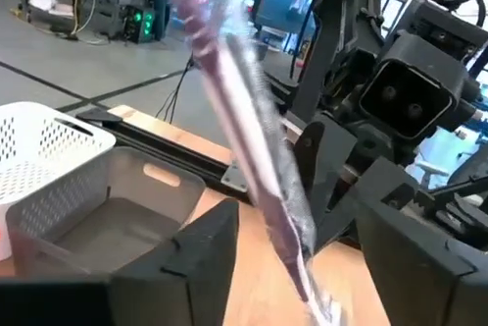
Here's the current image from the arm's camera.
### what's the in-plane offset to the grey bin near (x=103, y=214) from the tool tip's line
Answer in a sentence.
Lining up the fingers on the grey bin means moving them 230 mm to the left and 167 mm down.

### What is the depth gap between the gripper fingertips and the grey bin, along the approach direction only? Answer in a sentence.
The grey bin lies ahead of the gripper tips, along the gripper axis, by 273 mm.

